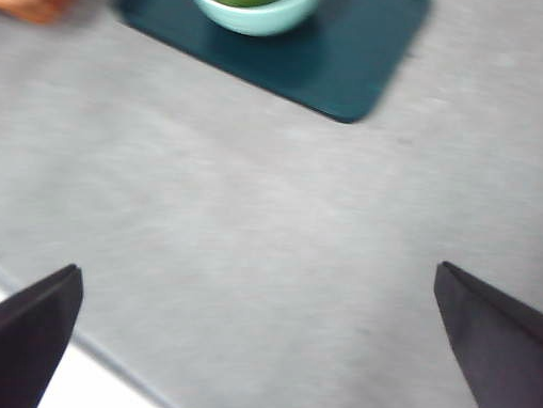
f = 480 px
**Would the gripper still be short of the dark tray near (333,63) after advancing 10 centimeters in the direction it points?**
Yes

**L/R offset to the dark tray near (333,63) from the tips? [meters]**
0.065 meters right

